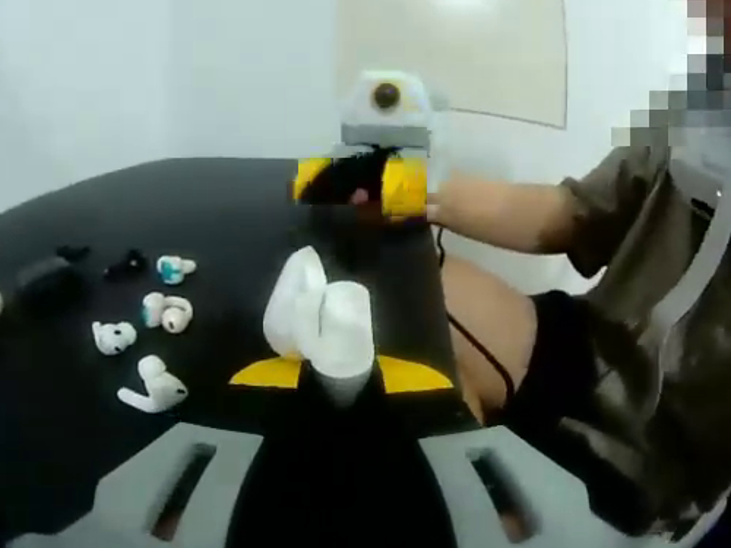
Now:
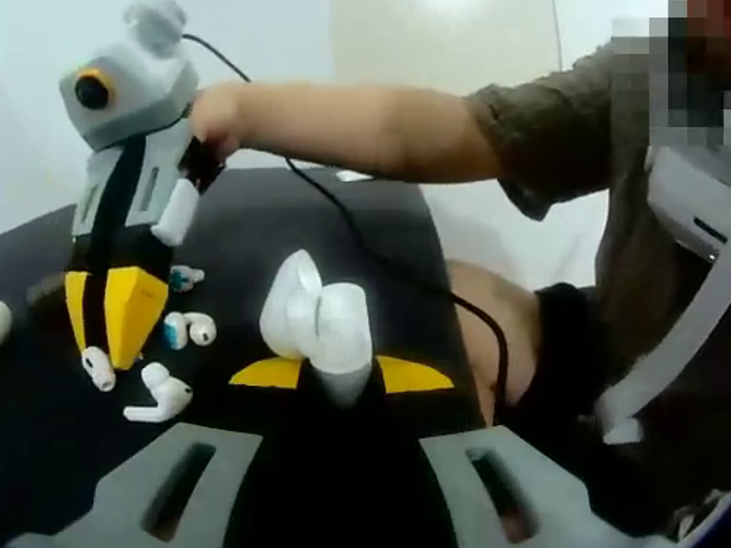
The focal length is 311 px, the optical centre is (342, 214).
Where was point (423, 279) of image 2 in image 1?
[420, 279]
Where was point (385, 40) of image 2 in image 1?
[392, 35]
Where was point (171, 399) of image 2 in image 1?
[166, 394]
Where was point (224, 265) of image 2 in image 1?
[217, 256]
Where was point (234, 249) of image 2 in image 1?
[232, 239]
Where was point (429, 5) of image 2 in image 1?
[438, 3]
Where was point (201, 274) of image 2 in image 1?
[192, 265]
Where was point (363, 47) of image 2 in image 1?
[370, 42]
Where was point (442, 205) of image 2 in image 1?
hidden
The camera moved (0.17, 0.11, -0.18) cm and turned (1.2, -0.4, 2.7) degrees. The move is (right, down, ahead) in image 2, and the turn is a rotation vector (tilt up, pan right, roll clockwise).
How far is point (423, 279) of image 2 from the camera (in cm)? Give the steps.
Same point in image 1: (420, 279)
Lens distortion: small
Corrected for the turn = (420, 279) rotated by (-1.2, 0.4, -2.7) degrees = (426, 282)
Shift in x = 426 - 423 = 3 px, too small to triangulate
Depth ≈ 20.0 cm
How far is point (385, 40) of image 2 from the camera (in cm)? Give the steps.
Same point in image 1: (392, 35)
Lens distortion: too large to triangulate
Depth ≈ 63.9 cm
